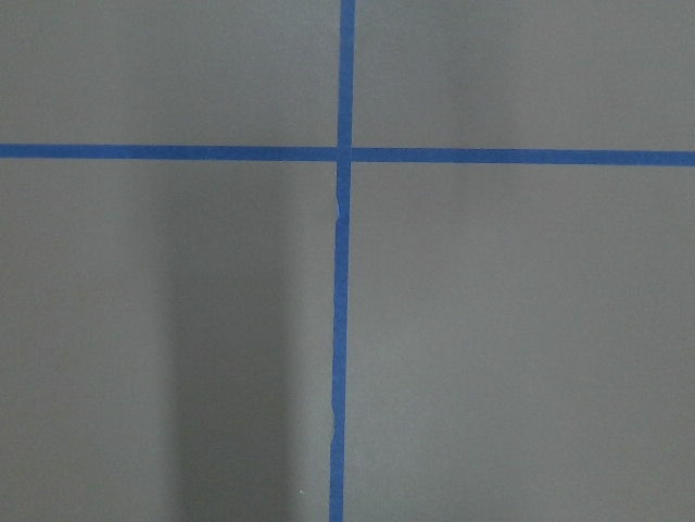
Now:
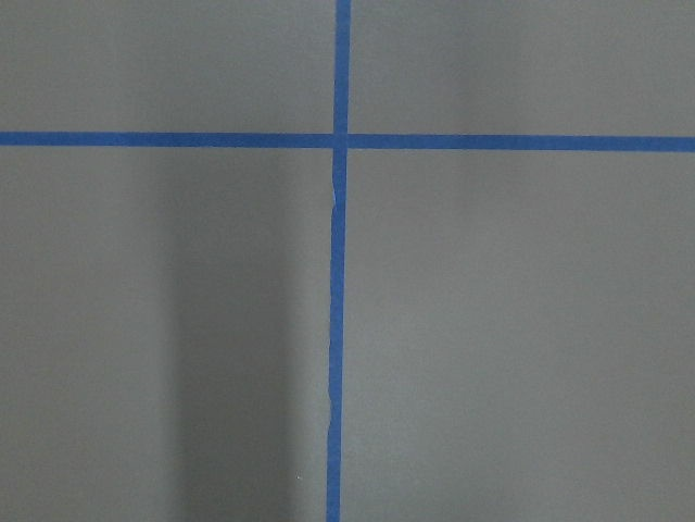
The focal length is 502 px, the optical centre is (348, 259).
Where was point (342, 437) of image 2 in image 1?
[345, 451]
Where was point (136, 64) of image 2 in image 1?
[139, 77]
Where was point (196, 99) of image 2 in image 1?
[199, 112]
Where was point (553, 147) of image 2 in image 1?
[553, 161]
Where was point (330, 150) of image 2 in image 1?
[334, 163]
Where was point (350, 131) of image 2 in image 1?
[354, 144]
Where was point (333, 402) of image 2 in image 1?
[337, 416]
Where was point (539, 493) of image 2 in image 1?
[541, 504]
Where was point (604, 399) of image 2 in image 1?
[605, 410]
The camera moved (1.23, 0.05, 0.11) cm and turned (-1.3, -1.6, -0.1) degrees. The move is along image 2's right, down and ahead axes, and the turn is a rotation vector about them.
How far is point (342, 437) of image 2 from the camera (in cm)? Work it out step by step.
In image 1: (345, 451)
Lens distortion: small
With the camera's turn undone = (345, 451) rotated by (1.3, 1.6, 0.1) degrees = (359, 438)
Parallax in x = 359 − 342 = 17 px
Pixels from centre = 359 − 348 = 11 px
Depth = (focal length × move right − pixels from centre × move ahead) ÷ parallax = (502 × 1.23 − 11 × 0.11) ÷ 17 = (617.46 − 1.21) ÷ 17 = 616.25 ÷ 17 = 36.2 cm
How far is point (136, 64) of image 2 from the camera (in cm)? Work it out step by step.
In image 1: (139, 77)
Lens distortion: small
With the camera's turn undone = (139, 77) rotated by (1.3, 1.6, 0.1) degrees = (154, 66)
Parallax in x = 154 − 136 = 18 px
Pixels from centre = 154 − 348 = -194 px
Depth = (focal length × move right − pixels from centre × move ahead) ÷ parallax = (502 × 1.23 − (-194) × 0.11) ÷ 18 = (617.46 − (-21.34)) ÷ 18 = 638.8 ÷ 18 = 35.5 cm
